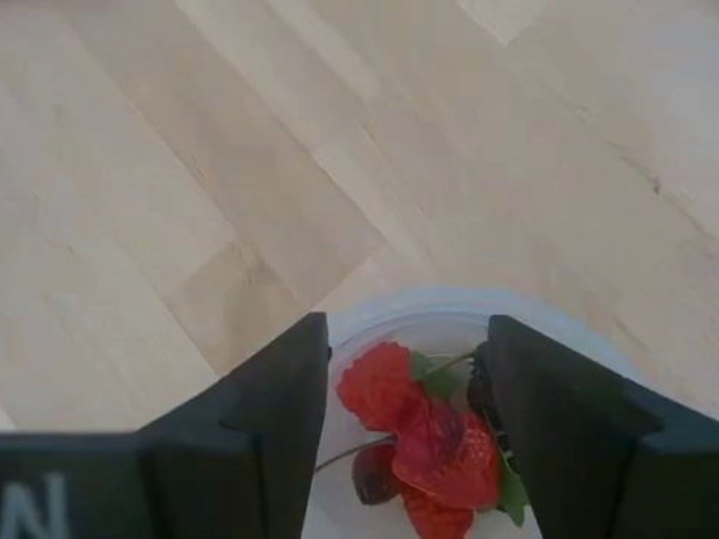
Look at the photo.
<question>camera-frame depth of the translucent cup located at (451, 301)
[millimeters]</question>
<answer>193 millimeters, roughly.</answer>
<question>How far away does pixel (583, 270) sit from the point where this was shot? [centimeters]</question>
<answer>Looks like 19.0 centimeters.</answer>
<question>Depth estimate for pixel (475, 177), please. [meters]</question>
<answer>The depth is 0.202 meters.</answer>
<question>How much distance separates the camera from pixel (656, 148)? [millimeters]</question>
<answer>About 191 millimeters from the camera.</answer>
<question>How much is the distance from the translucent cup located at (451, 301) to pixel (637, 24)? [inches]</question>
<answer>Close to 5.5 inches.</answer>
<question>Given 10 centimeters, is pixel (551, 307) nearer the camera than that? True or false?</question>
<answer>False</answer>
